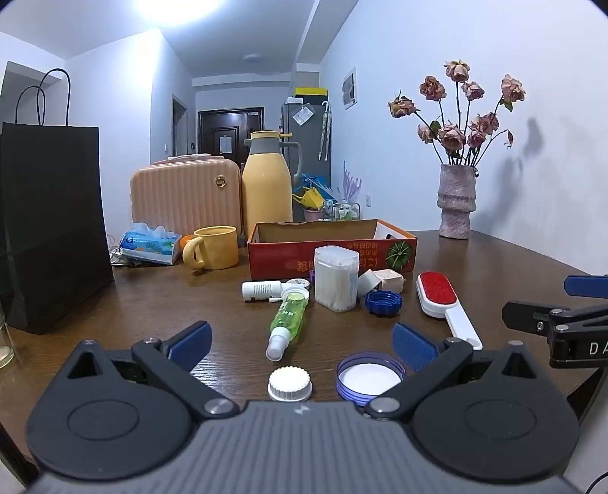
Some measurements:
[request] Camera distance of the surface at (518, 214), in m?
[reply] 0.742 m
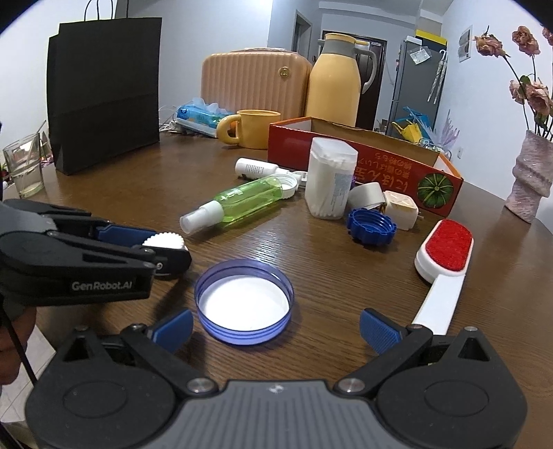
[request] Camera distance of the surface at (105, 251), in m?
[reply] 0.118 m
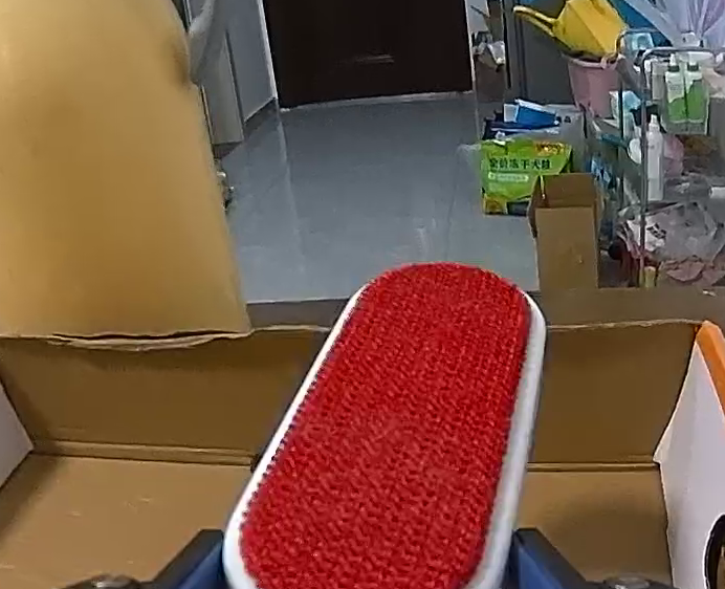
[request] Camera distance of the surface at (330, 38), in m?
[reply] 4.373 m
